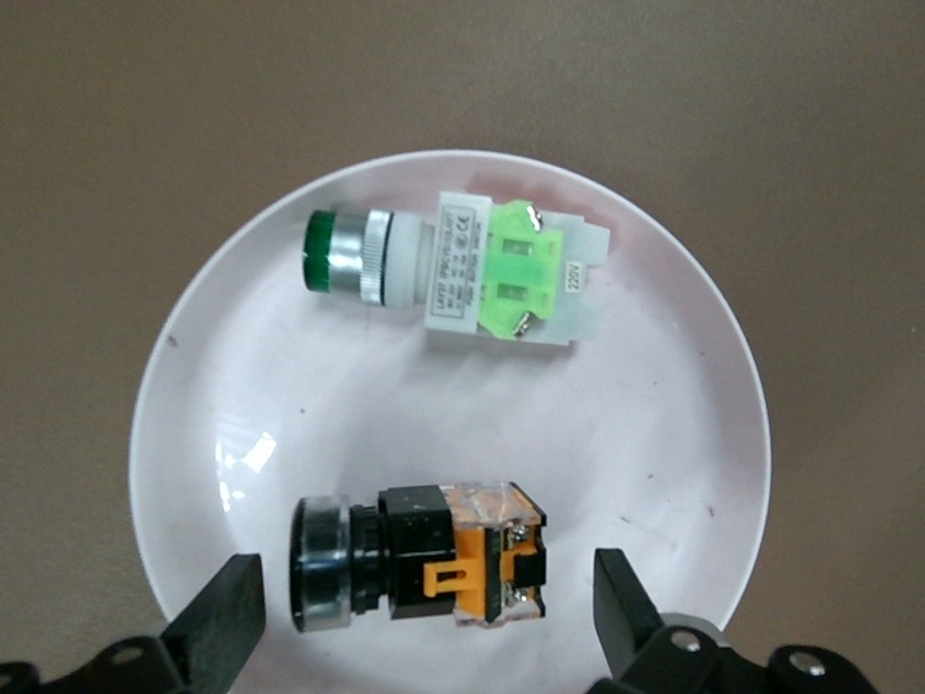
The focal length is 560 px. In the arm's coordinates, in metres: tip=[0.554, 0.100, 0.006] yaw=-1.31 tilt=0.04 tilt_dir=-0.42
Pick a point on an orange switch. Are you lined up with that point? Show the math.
Orange switch: pixel (419, 555)
Where the gripper would land: (431, 565)
Gap right in the image ≈ -0.002 m
Gap up in the image ≈ 0.011 m
Image right, in the arm's axes = (cos(yaw), sin(yaw)) = (cos(-1.31), sin(-1.31)) = (0.258, -0.966)
Image up, in the arm's axes = (-sin(yaw), cos(yaw)) = (0.966, 0.258)
Move = gap right * image right + gap up * image up = -0.002 * (0.258, -0.966) + 0.011 * (0.966, 0.258) = (0.010, 0.005) m
Goal = tip + move = (0.554, 0.100) + (0.010, 0.005) = (0.564, 0.105) m
Length of the move = sqrt(0.010^2 + 0.005^2) = 0.011 m
Lined up (within 0.02 m)? 0.011 < 0.02, so yes
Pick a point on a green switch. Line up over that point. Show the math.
Green switch: pixel (455, 271)
Where the gripper would land: (431, 565)
Gap right in the image ≈ 0.009 m
Gap up in the image ≈ 0.085 m
Image right, in the arm's axes = (cos(yaw), sin(yaw)) = (cos(-1.31), sin(-1.31)) = (0.258, -0.966)
Image up, in the arm's axes = (-sin(yaw), cos(yaw)) = (0.966, 0.258)
Move = gap right * image right + gap up * image up = 0.009 * (0.258, -0.966) + 0.085 * (0.966, 0.258) = (0.084, 0.013) m
Goal = tip + move = (0.554, 0.100) + (0.084, 0.013) = (0.638, 0.113) m
Length of the move = sqrt(0.084^2 + 0.013^2) = 0.085 m
Lined up already (within 0.02 m)? 0.085 >= 0.02, so no
